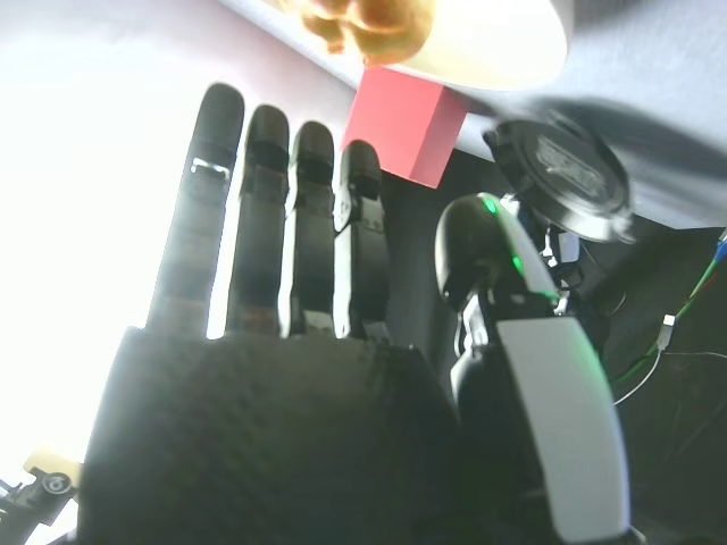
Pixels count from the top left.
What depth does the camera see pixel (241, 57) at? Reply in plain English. Roughly 20.9 inches.
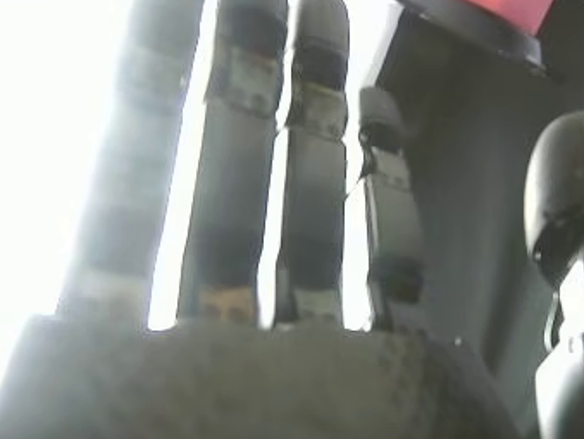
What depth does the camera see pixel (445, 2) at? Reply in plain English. Roughly 16.5 inches.
